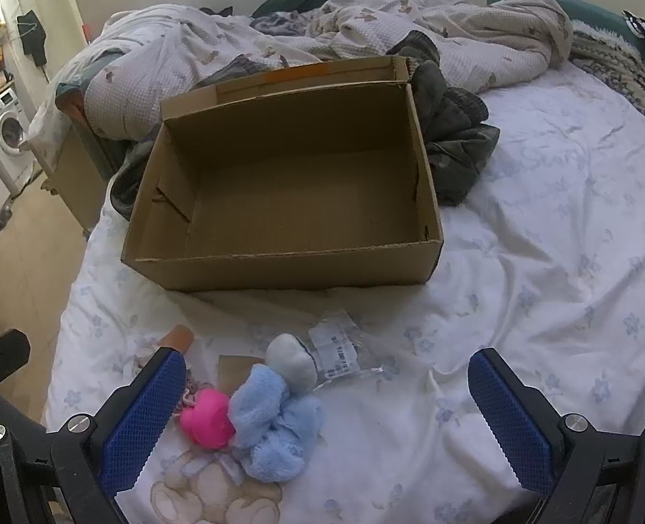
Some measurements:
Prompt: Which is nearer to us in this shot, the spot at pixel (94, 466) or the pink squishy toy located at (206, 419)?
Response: I'd say the spot at pixel (94, 466).

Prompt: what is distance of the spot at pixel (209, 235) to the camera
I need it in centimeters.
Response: Somewhere near 39.2 centimeters.

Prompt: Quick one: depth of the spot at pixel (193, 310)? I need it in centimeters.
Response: Looks like 33.6 centimeters.

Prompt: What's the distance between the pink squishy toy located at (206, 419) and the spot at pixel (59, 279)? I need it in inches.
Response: Straight line: 54.1 inches.

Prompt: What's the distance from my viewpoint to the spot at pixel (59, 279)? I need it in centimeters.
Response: Depth: 113.3 centimeters.

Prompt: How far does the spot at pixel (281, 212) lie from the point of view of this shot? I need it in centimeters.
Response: I'd estimate 38.7 centimeters.

